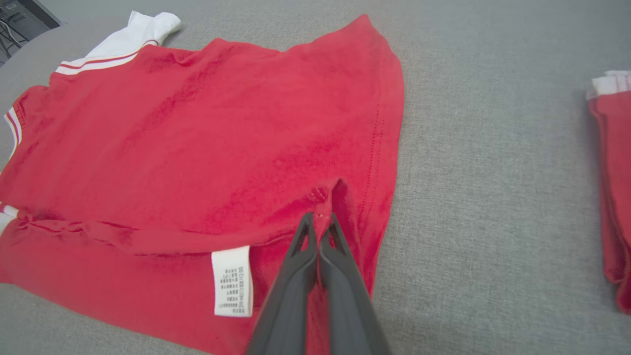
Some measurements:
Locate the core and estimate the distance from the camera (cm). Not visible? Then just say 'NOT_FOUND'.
NOT_FOUND
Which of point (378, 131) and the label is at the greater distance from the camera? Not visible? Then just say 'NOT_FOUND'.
point (378, 131)
